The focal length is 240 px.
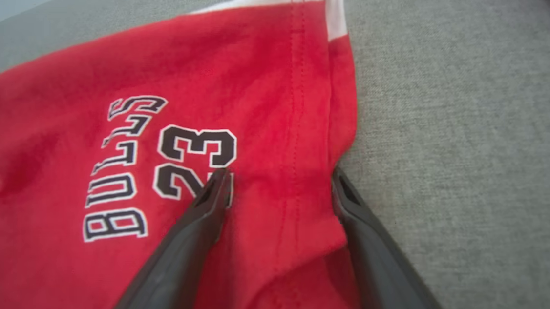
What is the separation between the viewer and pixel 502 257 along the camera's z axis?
0.071 m

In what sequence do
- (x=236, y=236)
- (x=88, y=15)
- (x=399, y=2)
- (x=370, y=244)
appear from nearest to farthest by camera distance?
(x=370, y=244)
(x=236, y=236)
(x=399, y=2)
(x=88, y=15)

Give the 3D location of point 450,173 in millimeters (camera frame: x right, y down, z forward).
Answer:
(66, 7, 85)

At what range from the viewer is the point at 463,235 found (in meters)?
0.077

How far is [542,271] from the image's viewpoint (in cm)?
6.7

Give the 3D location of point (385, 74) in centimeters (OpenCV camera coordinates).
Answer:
(5.1, -3.6, 10.9)

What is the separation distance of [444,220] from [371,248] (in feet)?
0.114

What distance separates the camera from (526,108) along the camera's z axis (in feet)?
0.289

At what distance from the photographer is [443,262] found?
0.247 ft

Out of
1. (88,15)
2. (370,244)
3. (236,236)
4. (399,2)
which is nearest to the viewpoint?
(370,244)

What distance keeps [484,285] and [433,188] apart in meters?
0.035

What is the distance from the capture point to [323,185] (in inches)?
3.54

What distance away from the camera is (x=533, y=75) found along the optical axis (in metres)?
0.093

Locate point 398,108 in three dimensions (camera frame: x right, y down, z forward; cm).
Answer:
(5.3, -2.0, 10.1)

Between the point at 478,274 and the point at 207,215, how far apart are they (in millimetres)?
92

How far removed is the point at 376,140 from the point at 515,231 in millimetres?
56

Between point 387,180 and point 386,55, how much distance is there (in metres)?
0.062

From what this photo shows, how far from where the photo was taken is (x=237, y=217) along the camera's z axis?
91 millimetres

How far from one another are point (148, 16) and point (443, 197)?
0.696 ft

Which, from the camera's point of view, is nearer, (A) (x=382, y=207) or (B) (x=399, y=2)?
(A) (x=382, y=207)

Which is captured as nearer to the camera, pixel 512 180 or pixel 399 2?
pixel 512 180

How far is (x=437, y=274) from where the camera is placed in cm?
7.5
